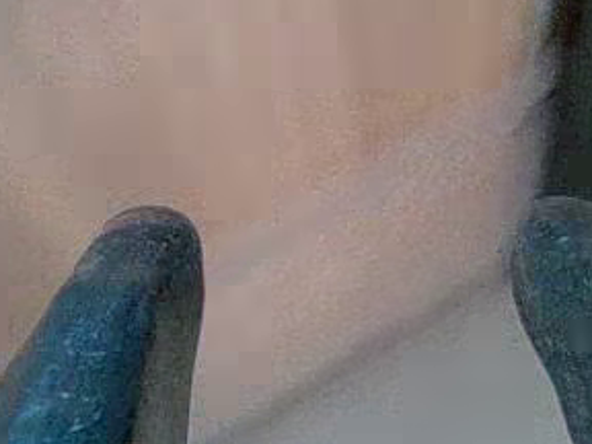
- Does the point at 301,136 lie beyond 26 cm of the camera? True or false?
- True.
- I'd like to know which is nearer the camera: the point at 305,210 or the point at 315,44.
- The point at 315,44.
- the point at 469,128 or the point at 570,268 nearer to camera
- The point at 570,268.
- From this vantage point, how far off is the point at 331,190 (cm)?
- About 53.1 cm.
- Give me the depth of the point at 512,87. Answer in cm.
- About 54.9 cm.
